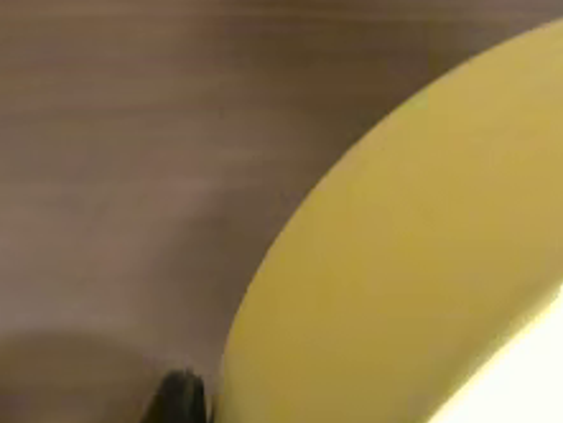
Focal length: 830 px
(1) Estimate how far from the lens the surface at (429, 80) is. Answer in a sentence.
Solution: In camera coordinates, the surface at (429, 80) has a depth of 11.6 in.
(2) Not the pixel distance, the real one: how far is the surface at (459, 327) from the surface at (263, 207)? Answer in a sentence.
Solution: The distance from the surface at (459, 327) to the surface at (263, 207) is 9.4 in.
(3) Say the depth of the surface at (149, 128). Answer in a sentence.
Solution: The depth of the surface at (149, 128) is 11.4 in.
(4) Find the distance between the surface at (263, 207) and the camera. Answer in a sentence.
Solution: The picture puts the surface at (263, 207) at a depth of 11.8 in.
(5) How far does the surface at (459, 327) lie from the point of view of this shot? Answer in a sentence.
Solution: The distance from the camera to the surface at (459, 327) is 2.4 in.
(6) How far back from the lens is the surface at (273, 386)? Answer in a sentence.
Solution: By my estimate, the surface at (273, 386) is 3.1 in from the camera.
(7) Does the surface at (360, 391) appear deeper in the image than the surface at (205, 161)? Yes or no?
Solution: No
(8) I need the actual distance from the surface at (273, 386) to the surface at (205, 161), not the on-screen one. Answer in a sentence.
Solution: The surface at (273, 386) and the surface at (205, 161) sit about 8.7 in from each other.
